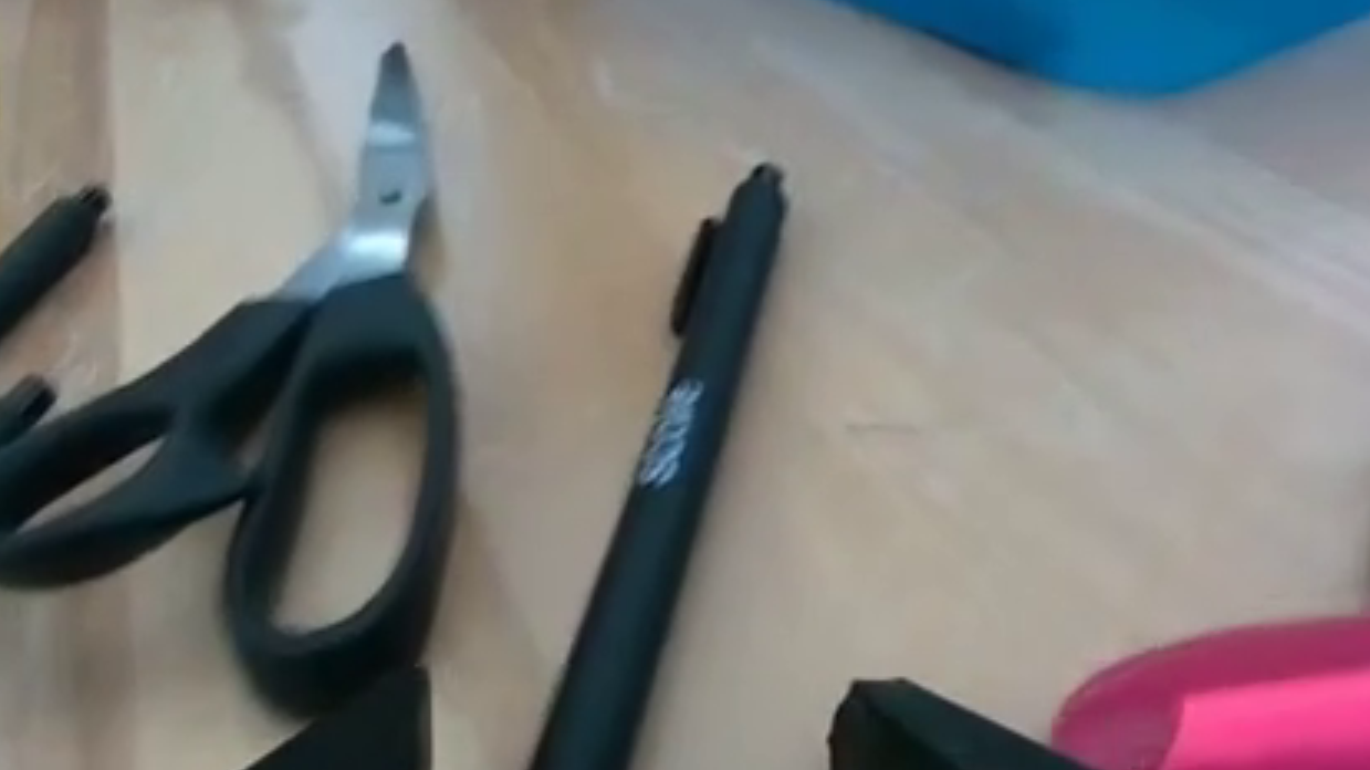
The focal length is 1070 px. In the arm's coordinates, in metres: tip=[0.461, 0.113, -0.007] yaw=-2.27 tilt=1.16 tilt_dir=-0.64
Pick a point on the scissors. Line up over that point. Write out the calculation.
Scissors: pixel (290, 449)
Where the gripper would land: (634, 704)
Error right in the picture: about -0.042 m
Error up in the picture: about 0.041 m
Picture right, in the arm's axes = (cos(yaw), sin(yaw)) = (cos(-2.27), sin(-2.27)) = (-0.644, -0.765)
Picture up, in the arm's axes = (-sin(yaw), cos(yaw)) = (0.765, -0.644)
Move = error right * picture right + error up * picture up = -0.042 * (-0.644, -0.765) + 0.041 * (0.765, -0.644) = (0.058, 0.006) m
New position = tip + move = (0.461, 0.113) + (0.058, 0.006) = (0.519, 0.119) m
Length of the move = sqrt(0.058^2 + 0.006^2) = 0.058 m
Lined up already (within 0.02 m)? 0.058 >= 0.02, so no
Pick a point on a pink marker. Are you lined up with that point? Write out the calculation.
Pink marker: pixel (1318, 718)
Where the gripper would land: (634, 704)
Error right in the picture: about 0.059 m
Error up in the picture: about -0.010 m
Picture right, in the arm's axes = (cos(yaw), sin(yaw)) = (cos(-2.27), sin(-2.27)) = (-0.644, -0.765)
Picture up, in the arm's axes = (-sin(yaw), cos(yaw)) = (0.765, -0.644)
Move = error right * picture right + error up * picture up = 0.059 * (-0.644, -0.765) + (-0.010) * (0.765, -0.644) = (-0.046, -0.039) m
New position = tip + move = (0.461, 0.113) + (-0.046, -0.039) = (0.415, 0.074) m
Length of the move = sqrt((-0.046)^2 + (-0.039)^2) = 0.060 m
Lined up (within 0.02 m)? 0.060 >= 0.02, so no
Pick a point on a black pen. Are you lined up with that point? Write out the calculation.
Black pen: pixel (641, 552)
Where the gripper would land: (634, 704)
Error right in the picture: about 0.002 m
Error up in the picture: about 0.018 m
Picture right, in the arm's axes = (cos(yaw), sin(yaw)) = (cos(-2.27), sin(-2.27)) = (-0.644, -0.765)
Picture up, in the arm's axes = (-sin(yaw), cos(yaw)) = (0.765, -0.644)
Move = error right * picture right + error up * picture up = 0.002 * (-0.644, -0.765) + 0.018 * (0.765, -0.644) = (0.012, -0.013) m
New position = tip + move = (0.461, 0.113) + (0.012, -0.013) = (0.473, 0.100) m
Length of the move = sqrt(0.012^2 + (-0.013)^2) = 0.018 m
Lined up (within 0.02 m)? 0.018 < 0.02, so yes
